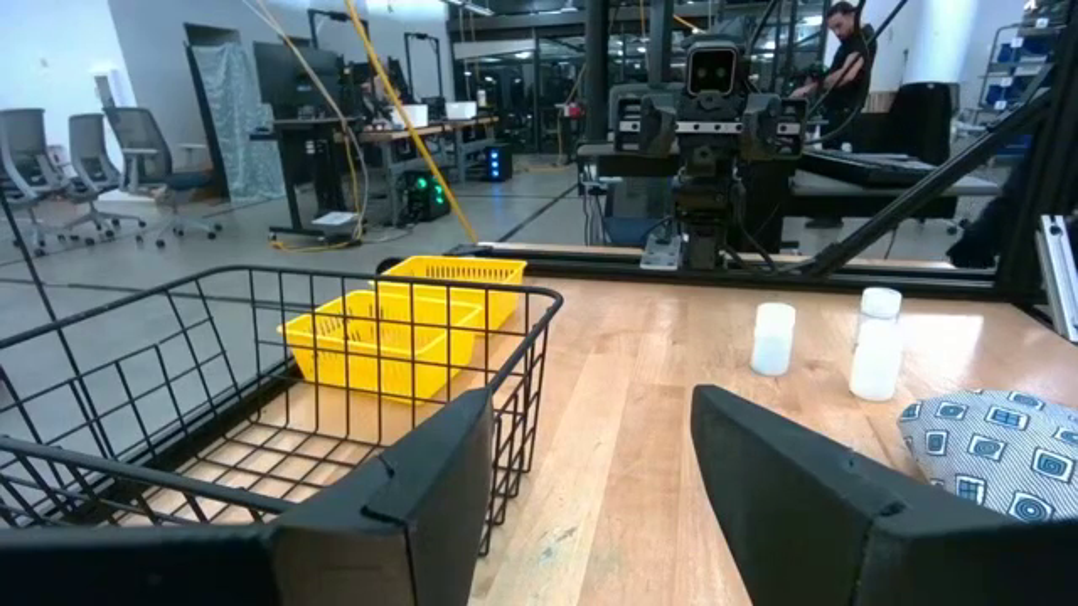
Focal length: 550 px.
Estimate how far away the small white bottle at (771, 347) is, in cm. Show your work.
True size ≈ 6.6 cm
Edges: (768, 374), (778, 304)
Size in pixels = √((778 − 768)² + (374 − 304)²) = 71 px
Depth = focal length × true size ÷ size in pixels = 550 × 6.6 ÷ 71 = 51.1 cm
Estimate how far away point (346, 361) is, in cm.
46.3
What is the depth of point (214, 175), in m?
4.907
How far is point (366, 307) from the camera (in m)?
0.551
